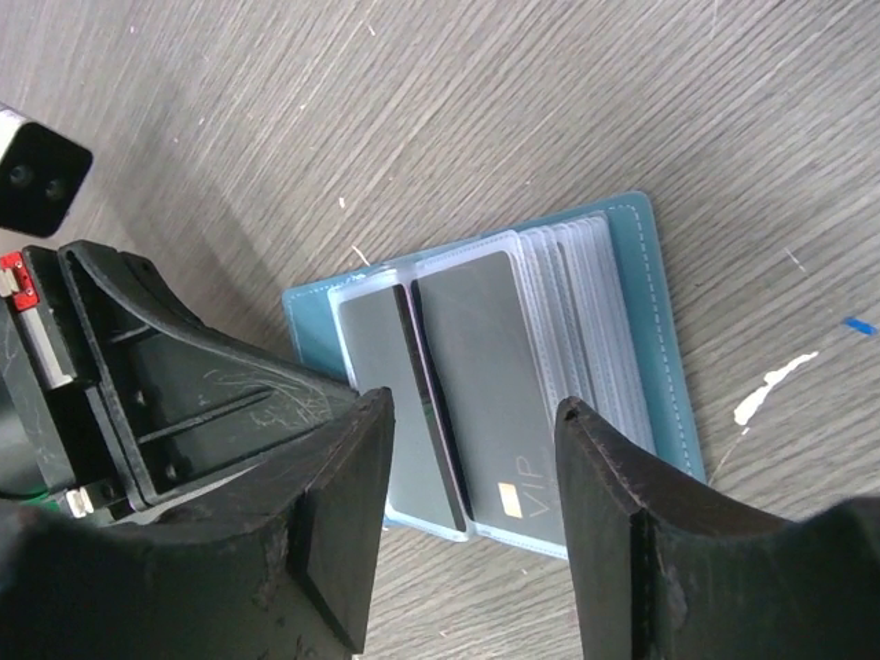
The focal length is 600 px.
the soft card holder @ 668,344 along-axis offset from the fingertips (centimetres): 2.8
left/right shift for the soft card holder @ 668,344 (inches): right: 2.3
